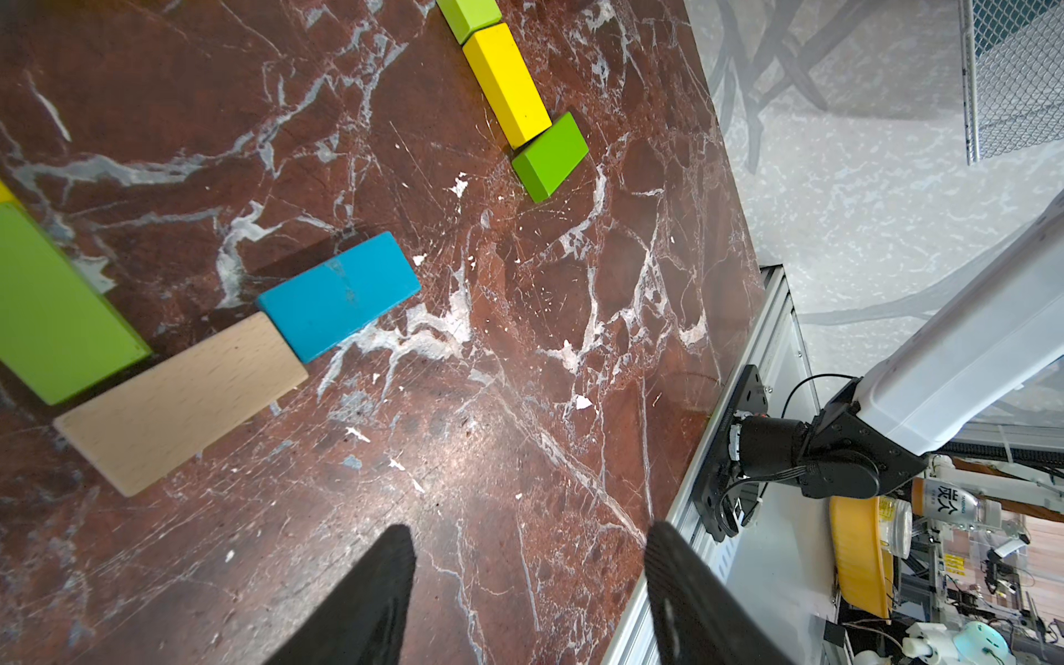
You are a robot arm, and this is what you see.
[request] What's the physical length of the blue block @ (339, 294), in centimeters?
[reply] 5.9 centimeters.
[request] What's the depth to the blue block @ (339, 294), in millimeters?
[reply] 157 millimeters.
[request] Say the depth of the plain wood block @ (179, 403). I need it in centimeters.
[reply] 12.3 centimeters.
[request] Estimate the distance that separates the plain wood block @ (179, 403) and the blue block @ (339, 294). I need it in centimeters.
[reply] 6.2 centimeters.
